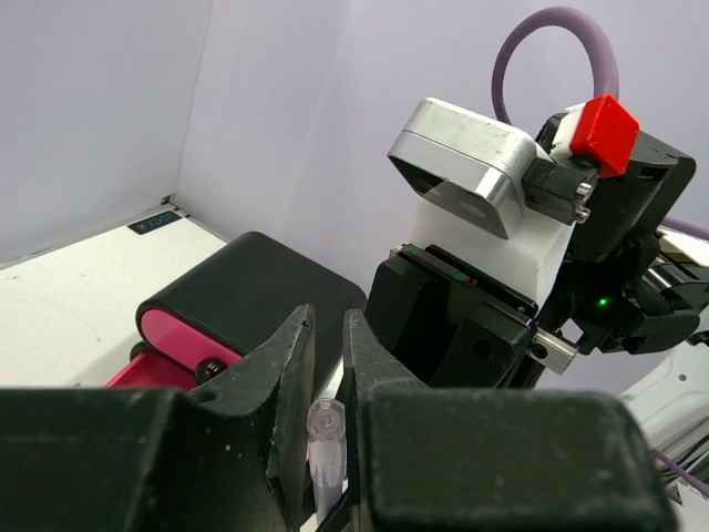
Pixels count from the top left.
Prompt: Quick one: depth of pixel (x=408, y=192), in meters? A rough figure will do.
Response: 0.73

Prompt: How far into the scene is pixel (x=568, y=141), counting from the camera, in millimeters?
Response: 129

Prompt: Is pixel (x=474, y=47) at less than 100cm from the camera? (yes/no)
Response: Yes

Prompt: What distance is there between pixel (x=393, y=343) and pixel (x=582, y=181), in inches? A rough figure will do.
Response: 3

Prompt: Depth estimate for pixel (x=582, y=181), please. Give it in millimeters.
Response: 121

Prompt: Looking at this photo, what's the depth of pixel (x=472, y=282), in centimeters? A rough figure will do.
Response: 17

